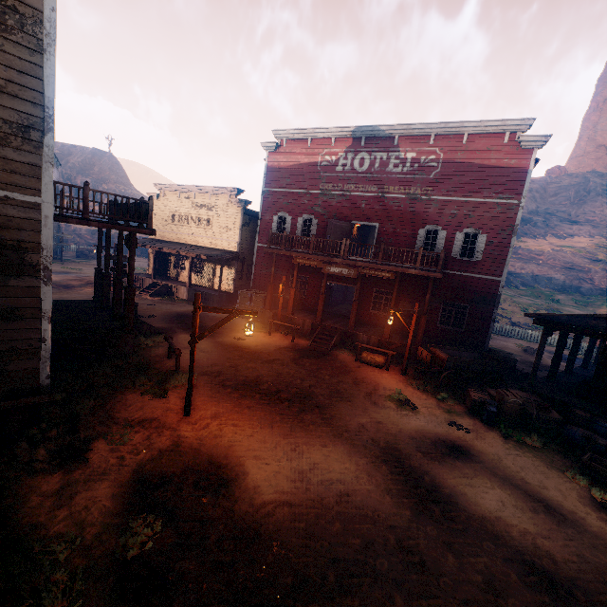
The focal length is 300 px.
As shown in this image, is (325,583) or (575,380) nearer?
(325,583)

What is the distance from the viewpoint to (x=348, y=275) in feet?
54.0

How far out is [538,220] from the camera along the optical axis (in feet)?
196

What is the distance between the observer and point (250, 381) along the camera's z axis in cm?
1098

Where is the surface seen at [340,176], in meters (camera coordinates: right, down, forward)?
(2.36, -8.17, 19.59)

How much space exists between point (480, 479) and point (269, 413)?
565 cm

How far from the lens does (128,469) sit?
20.1ft

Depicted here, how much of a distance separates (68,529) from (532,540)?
8.26 meters

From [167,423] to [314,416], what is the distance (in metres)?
4.10

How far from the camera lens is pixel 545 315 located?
37.2 ft

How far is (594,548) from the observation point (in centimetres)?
589

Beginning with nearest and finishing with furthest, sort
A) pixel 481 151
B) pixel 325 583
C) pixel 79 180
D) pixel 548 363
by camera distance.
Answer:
pixel 325 583, pixel 481 151, pixel 548 363, pixel 79 180

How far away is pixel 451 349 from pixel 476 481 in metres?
7.23

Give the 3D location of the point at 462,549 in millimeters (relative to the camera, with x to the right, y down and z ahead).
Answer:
(2850, 4416, 5445)

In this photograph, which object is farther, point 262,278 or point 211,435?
point 262,278

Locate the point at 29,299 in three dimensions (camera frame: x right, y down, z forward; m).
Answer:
(-5.42, -0.08, 6.01)

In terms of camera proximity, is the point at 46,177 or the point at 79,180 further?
the point at 79,180

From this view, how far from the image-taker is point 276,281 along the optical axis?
2223 cm

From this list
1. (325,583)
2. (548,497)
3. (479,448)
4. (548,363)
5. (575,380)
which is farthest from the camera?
(548,363)

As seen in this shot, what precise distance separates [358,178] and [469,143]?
6.22 m

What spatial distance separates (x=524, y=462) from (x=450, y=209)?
1307 cm

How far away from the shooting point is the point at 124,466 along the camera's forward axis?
20.4 feet

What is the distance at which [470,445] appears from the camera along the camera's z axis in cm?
891
